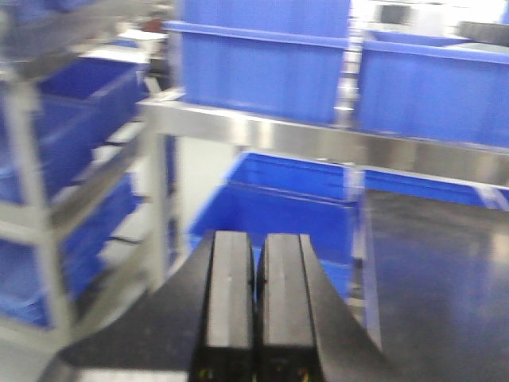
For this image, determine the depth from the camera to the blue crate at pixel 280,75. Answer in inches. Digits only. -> 28.3
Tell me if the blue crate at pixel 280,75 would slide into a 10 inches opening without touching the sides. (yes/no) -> yes
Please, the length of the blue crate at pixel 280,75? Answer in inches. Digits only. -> 11.4
